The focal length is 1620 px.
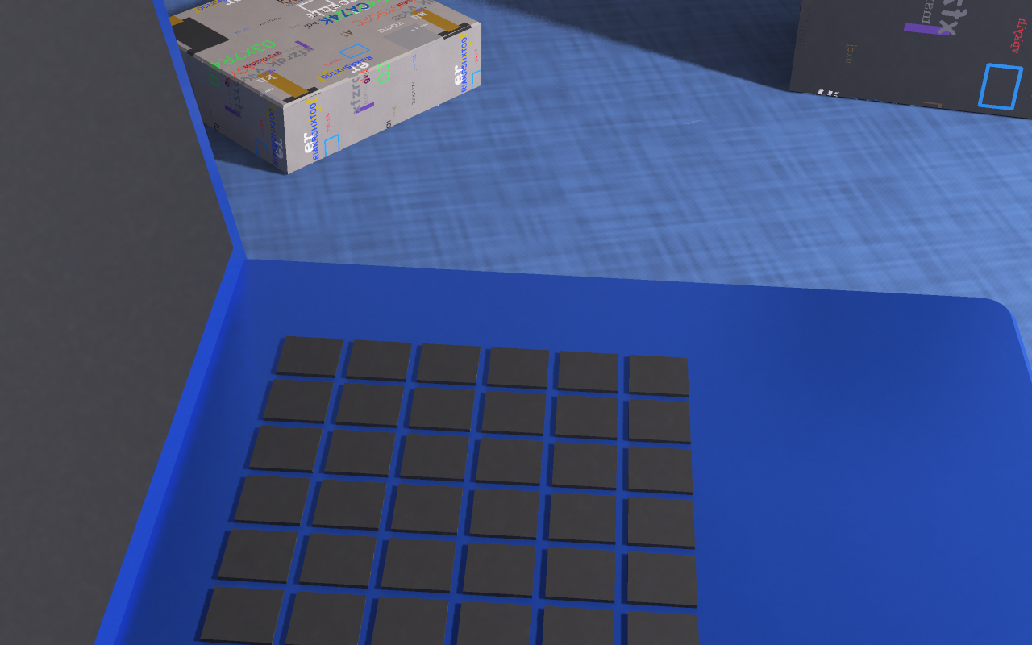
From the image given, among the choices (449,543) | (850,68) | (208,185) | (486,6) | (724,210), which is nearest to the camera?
(449,543)

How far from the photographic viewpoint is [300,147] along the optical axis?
538mm

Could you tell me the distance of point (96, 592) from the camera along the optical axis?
35.3 centimetres

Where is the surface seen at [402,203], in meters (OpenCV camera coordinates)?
(-0.037, -0.039, 0.528)

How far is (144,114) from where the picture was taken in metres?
0.41

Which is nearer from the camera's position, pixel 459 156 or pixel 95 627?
pixel 95 627

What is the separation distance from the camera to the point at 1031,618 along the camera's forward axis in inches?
14.69

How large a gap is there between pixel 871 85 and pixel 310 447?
0.28 metres

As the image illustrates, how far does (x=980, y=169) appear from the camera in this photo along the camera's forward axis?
0.55m

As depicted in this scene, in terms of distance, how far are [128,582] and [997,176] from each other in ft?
1.07

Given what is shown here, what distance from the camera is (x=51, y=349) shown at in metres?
0.34

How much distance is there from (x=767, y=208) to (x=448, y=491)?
182 mm

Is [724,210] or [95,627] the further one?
[724,210]

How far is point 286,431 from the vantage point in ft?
1.37

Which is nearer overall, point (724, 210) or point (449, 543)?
point (449, 543)

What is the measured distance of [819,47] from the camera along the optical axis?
58.1cm

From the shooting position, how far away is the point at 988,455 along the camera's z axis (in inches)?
16.45

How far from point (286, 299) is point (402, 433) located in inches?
2.68

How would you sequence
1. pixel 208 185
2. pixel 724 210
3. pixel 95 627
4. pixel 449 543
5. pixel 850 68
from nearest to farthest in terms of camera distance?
pixel 95 627 → pixel 449 543 → pixel 208 185 → pixel 724 210 → pixel 850 68

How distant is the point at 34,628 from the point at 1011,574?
0.22 meters

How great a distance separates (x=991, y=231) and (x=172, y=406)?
270mm

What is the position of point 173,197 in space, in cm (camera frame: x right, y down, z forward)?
(-9.0, -3.3, 42.5)

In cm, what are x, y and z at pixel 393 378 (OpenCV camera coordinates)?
(-3.3, 1.5, 43.6)
